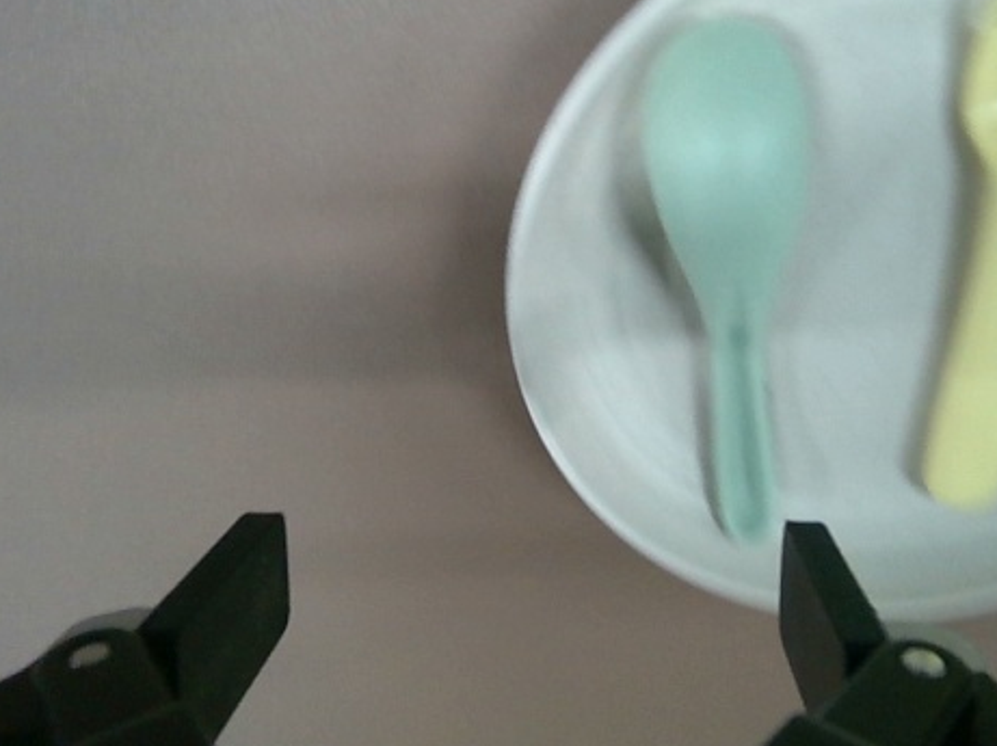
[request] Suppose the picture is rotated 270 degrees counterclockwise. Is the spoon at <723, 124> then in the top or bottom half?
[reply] bottom
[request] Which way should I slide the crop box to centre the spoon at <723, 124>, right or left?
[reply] right
